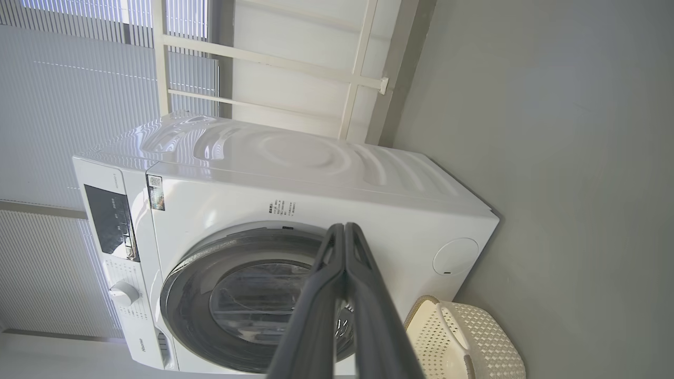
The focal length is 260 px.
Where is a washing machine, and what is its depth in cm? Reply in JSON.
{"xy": [216, 193], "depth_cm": 42.8}
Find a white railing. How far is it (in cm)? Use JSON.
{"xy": [165, 40], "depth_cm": 90.8}
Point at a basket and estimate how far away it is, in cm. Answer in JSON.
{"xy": [445, 349], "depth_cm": 63.4}
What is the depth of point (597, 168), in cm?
36.9
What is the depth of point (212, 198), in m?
0.431
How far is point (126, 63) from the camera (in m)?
0.997
